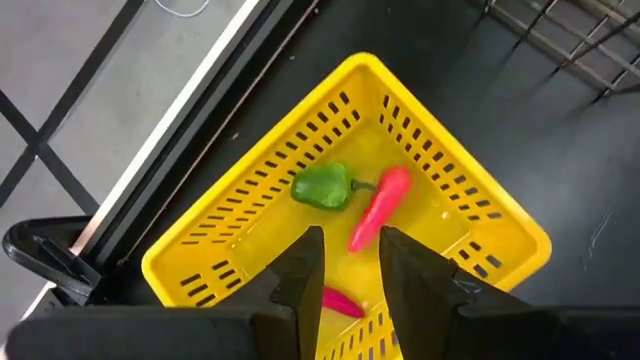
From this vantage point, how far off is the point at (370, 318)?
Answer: 18.3 centimeters
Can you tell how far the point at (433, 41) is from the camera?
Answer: 18.8 centimeters
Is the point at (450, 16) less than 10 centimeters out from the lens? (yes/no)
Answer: No
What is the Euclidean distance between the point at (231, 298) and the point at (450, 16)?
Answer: 19.4 centimeters
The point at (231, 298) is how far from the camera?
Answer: 6.1 centimeters
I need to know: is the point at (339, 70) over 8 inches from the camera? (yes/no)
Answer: No
